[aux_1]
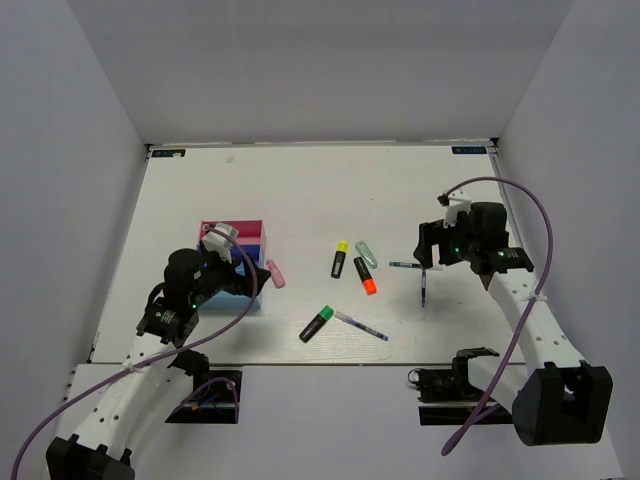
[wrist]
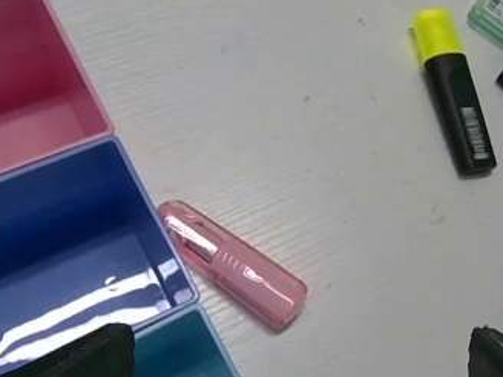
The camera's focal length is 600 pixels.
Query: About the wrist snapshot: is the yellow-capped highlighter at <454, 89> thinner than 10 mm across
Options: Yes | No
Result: No
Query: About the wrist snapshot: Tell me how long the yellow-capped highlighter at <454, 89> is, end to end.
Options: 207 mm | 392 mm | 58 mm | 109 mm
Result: 109 mm
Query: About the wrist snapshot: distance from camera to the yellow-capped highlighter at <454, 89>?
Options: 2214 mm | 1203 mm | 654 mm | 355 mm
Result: 355 mm
